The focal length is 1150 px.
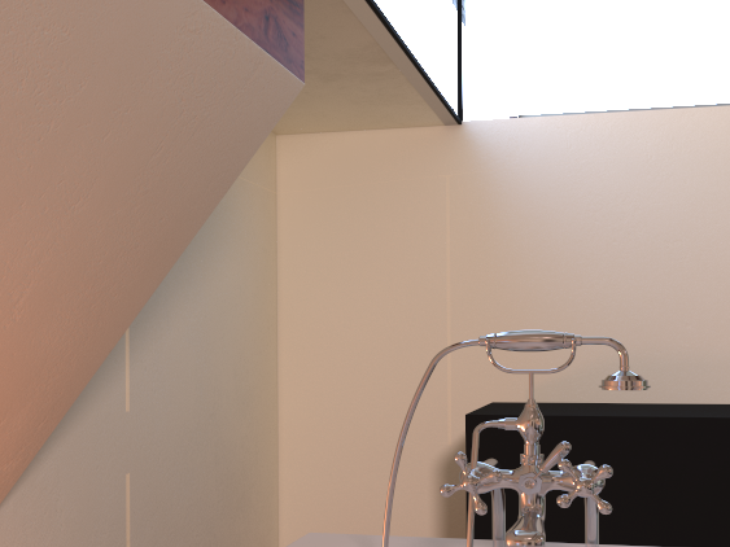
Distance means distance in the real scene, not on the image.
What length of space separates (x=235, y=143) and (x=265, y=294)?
248cm

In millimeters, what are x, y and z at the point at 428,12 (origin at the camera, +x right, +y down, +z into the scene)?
(235, -977, 4399)

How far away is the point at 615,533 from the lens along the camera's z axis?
3549mm

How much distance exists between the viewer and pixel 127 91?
1849 mm

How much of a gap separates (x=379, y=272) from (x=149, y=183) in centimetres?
280

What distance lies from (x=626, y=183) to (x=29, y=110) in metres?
3.42

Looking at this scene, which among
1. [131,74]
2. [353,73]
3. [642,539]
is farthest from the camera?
[353,73]

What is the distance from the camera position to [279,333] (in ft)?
16.3

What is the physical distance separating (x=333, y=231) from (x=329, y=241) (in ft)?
0.16

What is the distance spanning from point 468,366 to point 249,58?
281 centimetres

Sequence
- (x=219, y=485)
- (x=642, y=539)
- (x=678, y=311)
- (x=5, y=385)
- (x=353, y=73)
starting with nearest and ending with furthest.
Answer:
(x=5, y=385) → (x=642, y=539) → (x=353, y=73) → (x=219, y=485) → (x=678, y=311)

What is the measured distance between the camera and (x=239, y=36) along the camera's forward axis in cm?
207

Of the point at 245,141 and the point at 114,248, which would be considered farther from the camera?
the point at 245,141

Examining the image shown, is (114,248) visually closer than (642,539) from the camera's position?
Yes

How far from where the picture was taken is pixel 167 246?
2.41m

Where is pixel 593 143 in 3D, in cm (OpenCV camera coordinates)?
(92, -52, 475)

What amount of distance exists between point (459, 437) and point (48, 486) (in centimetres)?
222

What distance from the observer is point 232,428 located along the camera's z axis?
14.3ft

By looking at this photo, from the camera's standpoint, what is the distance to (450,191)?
485 cm

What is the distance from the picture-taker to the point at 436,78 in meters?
4.55

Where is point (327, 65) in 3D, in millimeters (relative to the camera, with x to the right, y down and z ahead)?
(-126, -682, 3819)

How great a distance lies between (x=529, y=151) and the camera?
15.7 feet
